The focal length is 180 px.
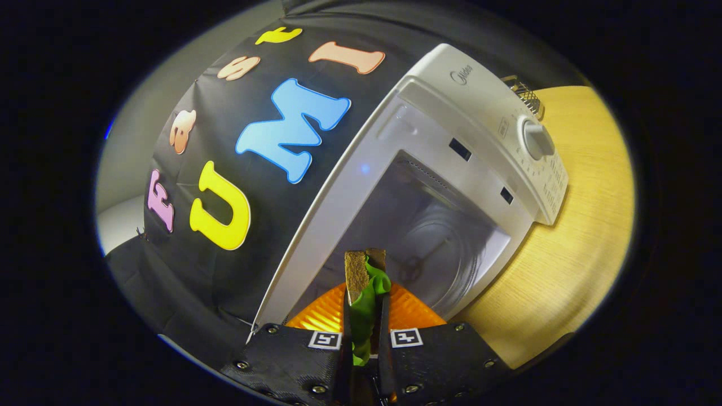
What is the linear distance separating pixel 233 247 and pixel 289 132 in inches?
20.19

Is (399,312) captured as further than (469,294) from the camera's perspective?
No

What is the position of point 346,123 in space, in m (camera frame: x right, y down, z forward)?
(-0.059, -0.305, 0.509)

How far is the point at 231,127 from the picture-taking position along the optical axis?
1.546 ft

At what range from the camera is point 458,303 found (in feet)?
0.56

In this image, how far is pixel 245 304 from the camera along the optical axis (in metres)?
0.59

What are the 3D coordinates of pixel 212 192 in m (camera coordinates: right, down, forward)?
(-0.571, -0.079, 0.513)

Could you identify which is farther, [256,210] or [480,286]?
[256,210]

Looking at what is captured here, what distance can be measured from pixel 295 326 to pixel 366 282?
57mm

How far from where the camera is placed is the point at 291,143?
507 millimetres

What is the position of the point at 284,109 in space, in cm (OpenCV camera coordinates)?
(-26.8, -37.9, 47.6)

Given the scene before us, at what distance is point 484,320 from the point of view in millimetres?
143

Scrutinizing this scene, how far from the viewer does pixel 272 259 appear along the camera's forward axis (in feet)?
1.88

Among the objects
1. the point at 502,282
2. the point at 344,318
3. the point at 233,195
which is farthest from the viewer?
the point at 233,195

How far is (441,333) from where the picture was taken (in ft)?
0.19

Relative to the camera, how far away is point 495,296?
15.3cm

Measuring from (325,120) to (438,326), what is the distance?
60.0 centimetres

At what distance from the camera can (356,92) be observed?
1.582 feet

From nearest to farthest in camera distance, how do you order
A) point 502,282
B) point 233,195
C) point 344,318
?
point 344,318, point 502,282, point 233,195

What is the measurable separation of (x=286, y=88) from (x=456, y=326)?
743 millimetres

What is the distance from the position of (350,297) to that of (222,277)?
800 millimetres

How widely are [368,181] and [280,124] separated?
0.55 m
